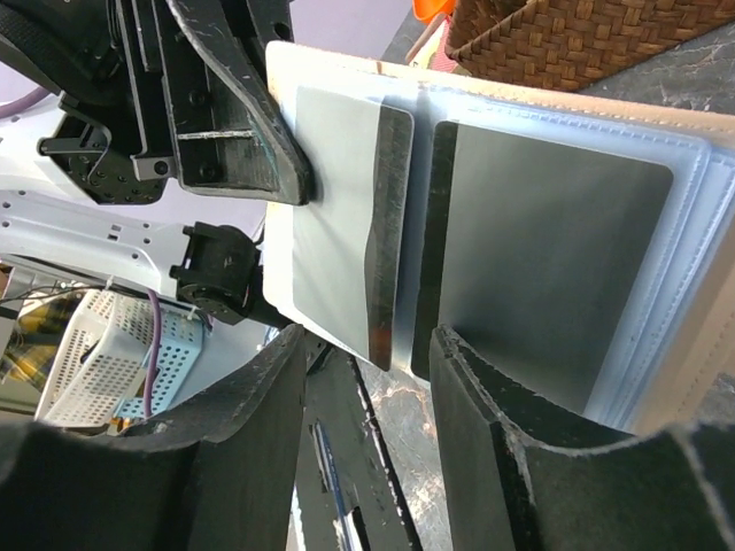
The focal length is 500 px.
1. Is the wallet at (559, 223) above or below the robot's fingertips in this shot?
In the shot, the wallet at (559, 223) is above the robot's fingertips.
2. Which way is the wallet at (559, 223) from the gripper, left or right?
Pretty sure it's right.
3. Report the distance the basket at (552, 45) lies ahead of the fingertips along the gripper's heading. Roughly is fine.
0.23 m ahead.
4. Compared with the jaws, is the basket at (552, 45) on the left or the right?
Confirmed: right.
